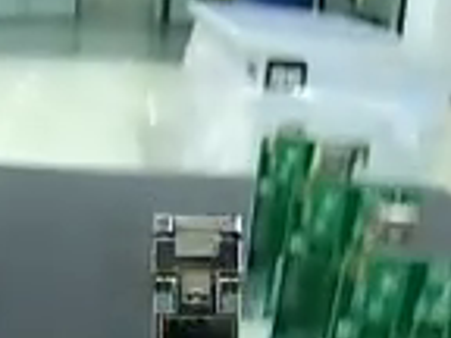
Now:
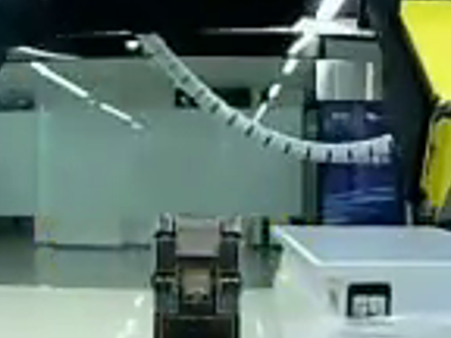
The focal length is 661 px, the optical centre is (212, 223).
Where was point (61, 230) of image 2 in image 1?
out of view
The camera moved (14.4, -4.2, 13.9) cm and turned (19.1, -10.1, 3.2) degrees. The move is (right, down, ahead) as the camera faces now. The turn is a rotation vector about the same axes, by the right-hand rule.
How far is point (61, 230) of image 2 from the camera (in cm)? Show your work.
Match in image 1: out of view, so can't triangulate
Depth by eye: about 568.1 cm
